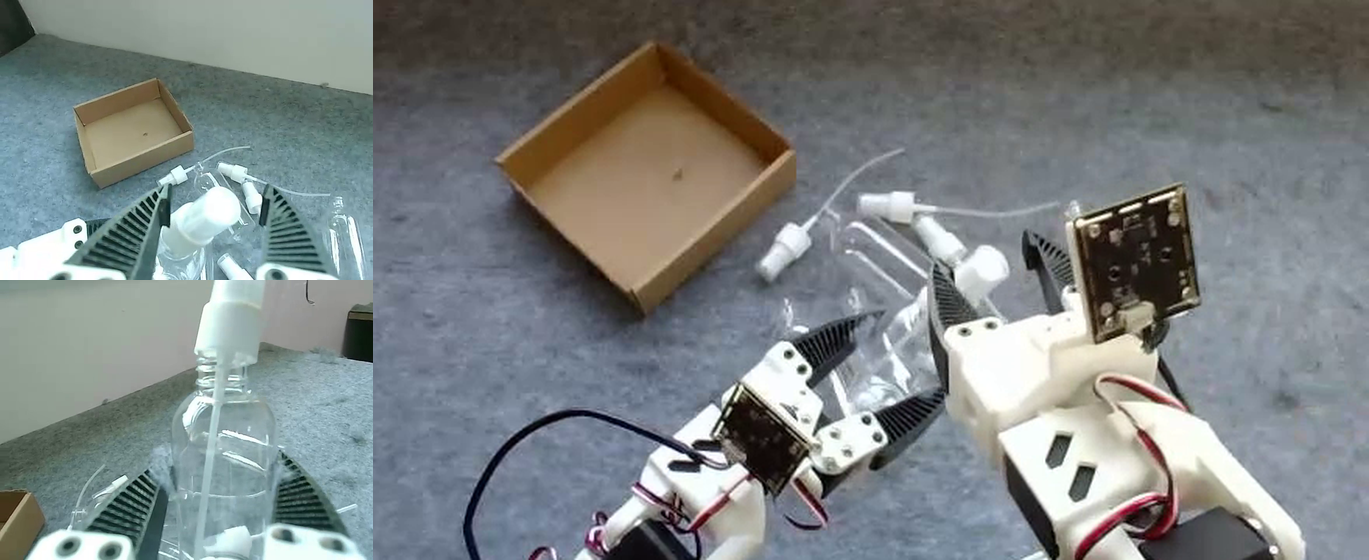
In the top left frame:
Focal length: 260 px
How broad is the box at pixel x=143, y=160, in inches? 6.3 inches
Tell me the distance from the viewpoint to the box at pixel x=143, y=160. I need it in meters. 0.373 meters
